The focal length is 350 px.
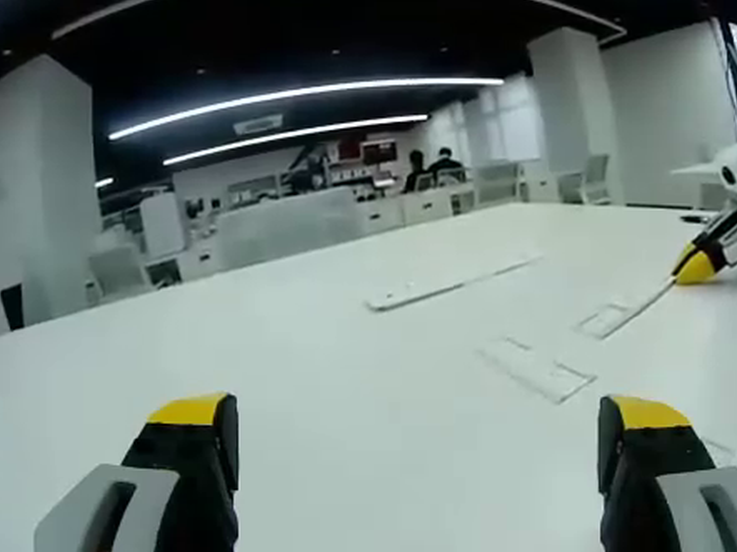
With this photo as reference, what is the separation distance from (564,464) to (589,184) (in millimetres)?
3455

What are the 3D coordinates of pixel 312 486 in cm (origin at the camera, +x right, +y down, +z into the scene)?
(-4.0, 13.6, 19.8)

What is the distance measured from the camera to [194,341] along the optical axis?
57.4 centimetres

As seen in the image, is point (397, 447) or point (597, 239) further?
point (597, 239)

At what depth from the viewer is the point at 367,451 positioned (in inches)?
8.90

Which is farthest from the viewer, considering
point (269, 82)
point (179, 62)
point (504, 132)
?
point (504, 132)

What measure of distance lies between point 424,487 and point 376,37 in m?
4.31

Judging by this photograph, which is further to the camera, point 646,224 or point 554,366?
point 646,224

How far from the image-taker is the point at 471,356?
0.33 meters

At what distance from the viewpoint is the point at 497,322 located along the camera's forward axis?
39.2 cm

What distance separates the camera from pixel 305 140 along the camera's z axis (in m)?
5.25

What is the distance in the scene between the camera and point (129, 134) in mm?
3925

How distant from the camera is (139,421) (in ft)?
1.00

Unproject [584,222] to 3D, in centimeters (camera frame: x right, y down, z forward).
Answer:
(60.2, -14.6, 84.6)

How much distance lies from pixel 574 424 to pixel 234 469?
0.668 feet

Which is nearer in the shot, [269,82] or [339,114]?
[269,82]

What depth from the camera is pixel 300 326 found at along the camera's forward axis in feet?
1.81

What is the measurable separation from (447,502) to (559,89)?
4.60 m

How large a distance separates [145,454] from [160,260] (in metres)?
2.74

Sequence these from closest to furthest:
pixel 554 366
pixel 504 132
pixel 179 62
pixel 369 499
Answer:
1. pixel 369 499
2. pixel 554 366
3. pixel 179 62
4. pixel 504 132

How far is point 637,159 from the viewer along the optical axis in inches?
132.03

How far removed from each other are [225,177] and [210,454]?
576.3cm

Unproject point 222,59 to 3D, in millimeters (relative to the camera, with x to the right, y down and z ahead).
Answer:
(-1737, -2382, 3182)
